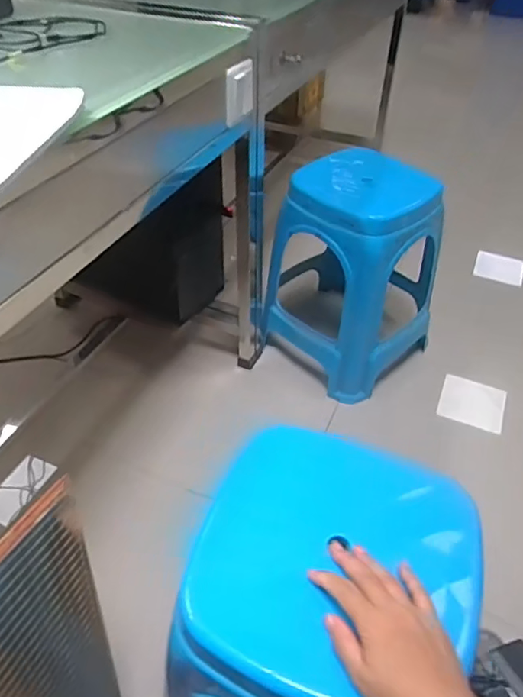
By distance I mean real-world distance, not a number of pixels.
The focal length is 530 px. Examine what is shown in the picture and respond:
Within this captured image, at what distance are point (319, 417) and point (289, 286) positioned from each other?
1.643 feet

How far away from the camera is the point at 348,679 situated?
43.9 centimetres

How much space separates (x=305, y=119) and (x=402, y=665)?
2198 millimetres

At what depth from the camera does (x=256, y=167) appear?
102.5cm

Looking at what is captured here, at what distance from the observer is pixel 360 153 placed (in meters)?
1.103

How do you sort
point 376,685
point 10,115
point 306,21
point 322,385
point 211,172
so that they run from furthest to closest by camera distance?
1. point 322,385
2. point 211,172
3. point 306,21
4. point 10,115
5. point 376,685

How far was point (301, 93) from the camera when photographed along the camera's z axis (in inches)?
86.17

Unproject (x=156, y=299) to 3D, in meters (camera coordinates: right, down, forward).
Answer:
(-0.248, -0.115, 1.245)

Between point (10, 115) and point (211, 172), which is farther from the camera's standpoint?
point (211, 172)

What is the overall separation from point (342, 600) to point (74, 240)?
460 mm

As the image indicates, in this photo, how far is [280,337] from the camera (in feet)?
4.420

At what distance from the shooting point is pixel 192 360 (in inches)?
54.27

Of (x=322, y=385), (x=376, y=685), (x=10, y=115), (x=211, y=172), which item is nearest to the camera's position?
(x=376, y=685)

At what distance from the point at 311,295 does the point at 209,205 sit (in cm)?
49.6

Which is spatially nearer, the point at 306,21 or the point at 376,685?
the point at 376,685

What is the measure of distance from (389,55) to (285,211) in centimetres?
109.7

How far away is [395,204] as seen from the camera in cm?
104.5

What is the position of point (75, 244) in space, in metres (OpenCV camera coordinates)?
(-0.209, -0.117, 0.594)

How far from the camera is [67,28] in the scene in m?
0.780

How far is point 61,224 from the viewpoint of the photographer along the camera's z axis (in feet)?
1.855

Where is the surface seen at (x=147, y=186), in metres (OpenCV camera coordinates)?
(-0.150, -0.214, 0.697)

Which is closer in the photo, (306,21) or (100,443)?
(306,21)

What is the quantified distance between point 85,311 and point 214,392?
1.570ft
